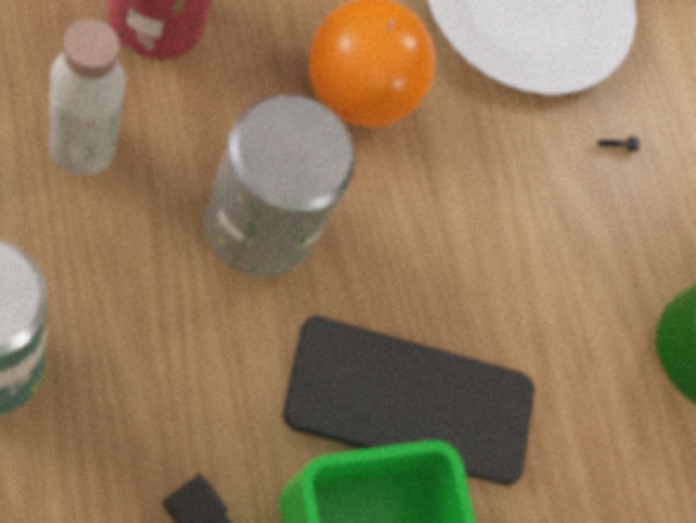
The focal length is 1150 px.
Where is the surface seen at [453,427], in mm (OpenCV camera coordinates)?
(67, 106, 731)

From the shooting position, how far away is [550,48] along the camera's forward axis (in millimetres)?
871

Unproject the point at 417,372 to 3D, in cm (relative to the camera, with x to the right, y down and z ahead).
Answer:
(4.5, 7.2, 73.9)

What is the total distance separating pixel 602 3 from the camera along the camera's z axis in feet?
2.924

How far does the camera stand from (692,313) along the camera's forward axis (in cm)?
76.4

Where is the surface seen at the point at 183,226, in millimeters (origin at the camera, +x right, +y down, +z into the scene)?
(-107, -22, 745)

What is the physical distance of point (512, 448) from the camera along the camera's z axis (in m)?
0.736

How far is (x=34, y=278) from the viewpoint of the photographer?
0.579m

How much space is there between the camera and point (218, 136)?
0.776 meters

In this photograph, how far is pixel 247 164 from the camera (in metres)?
0.649

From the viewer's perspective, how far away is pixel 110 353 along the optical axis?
2.295 feet

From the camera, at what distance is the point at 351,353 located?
2.403ft
